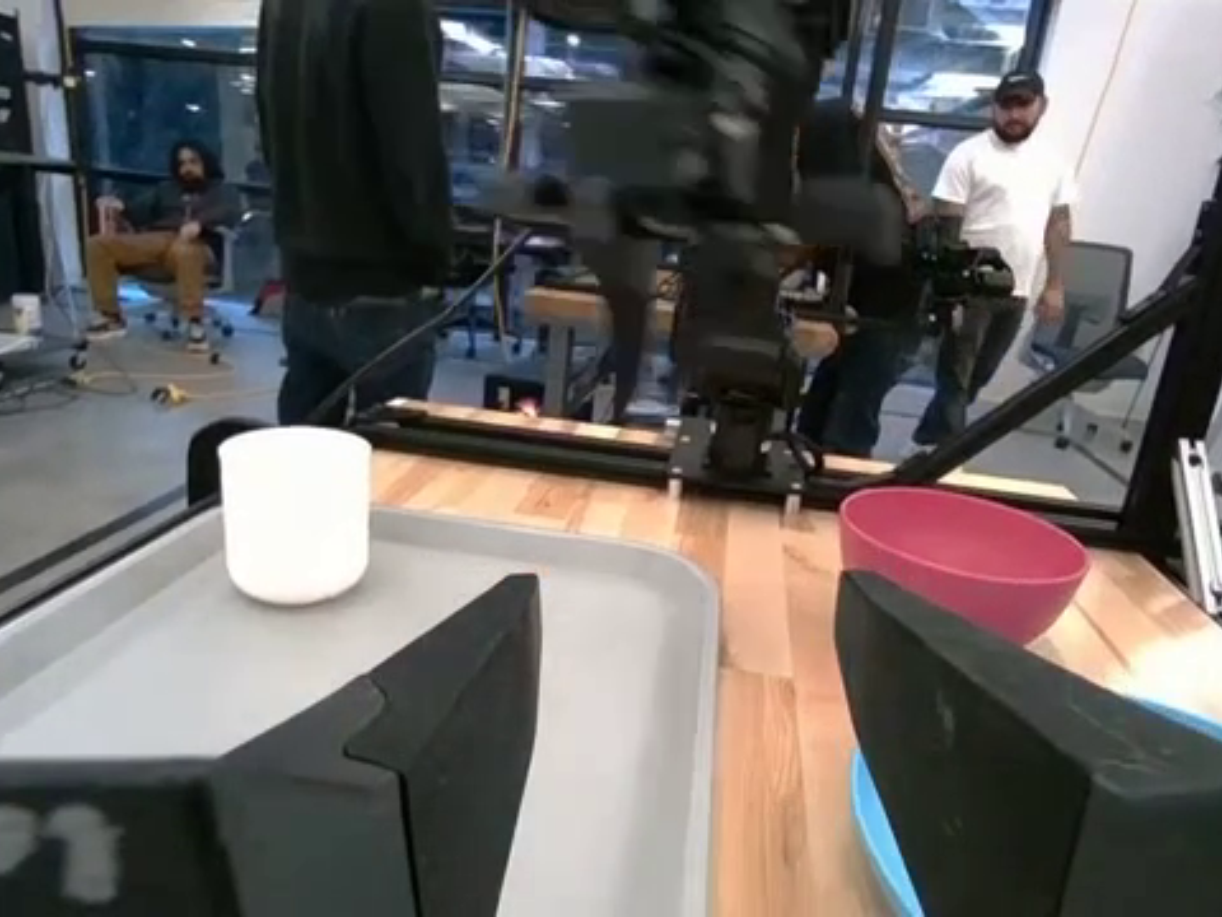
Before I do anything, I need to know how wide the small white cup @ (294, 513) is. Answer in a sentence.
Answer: A gripper closing on the small white cup @ (294, 513) needs an opening of about 3.3 inches.
